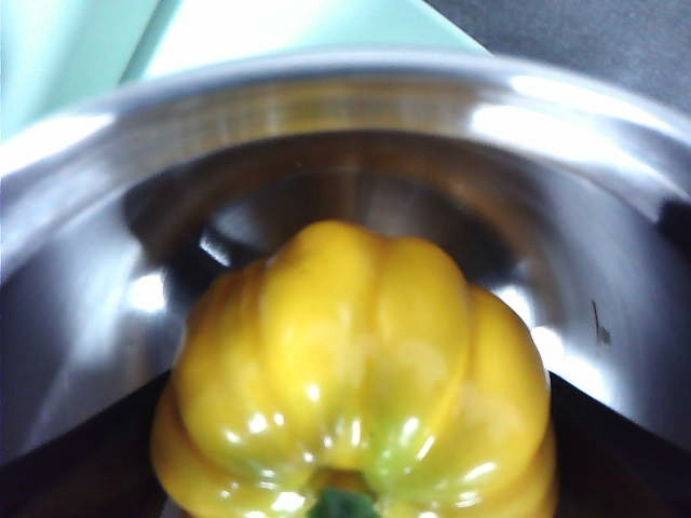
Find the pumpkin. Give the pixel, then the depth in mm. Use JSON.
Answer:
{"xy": [356, 379], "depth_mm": 73}

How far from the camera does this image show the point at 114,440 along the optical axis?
86 mm

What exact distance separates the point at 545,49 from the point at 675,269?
0.331ft

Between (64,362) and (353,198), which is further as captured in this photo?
(353,198)

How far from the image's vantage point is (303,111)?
0.328 feet

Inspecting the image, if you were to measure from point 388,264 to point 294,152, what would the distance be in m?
0.05

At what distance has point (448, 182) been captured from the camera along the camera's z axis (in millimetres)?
129

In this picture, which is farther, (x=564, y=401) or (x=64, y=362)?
(x=64, y=362)

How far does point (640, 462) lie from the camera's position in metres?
0.08

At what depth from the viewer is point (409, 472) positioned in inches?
2.84

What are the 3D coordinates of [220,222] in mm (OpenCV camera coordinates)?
(-37, -10, 137)

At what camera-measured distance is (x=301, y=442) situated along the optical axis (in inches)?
2.83

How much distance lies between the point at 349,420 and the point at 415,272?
0.087 ft

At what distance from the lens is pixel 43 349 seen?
0.11 m

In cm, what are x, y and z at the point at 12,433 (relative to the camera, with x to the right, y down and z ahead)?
(-7.7, 4.0, 11.0)

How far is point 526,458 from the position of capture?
0.248 feet

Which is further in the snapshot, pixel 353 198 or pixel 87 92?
pixel 353 198

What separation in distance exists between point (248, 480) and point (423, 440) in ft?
0.09
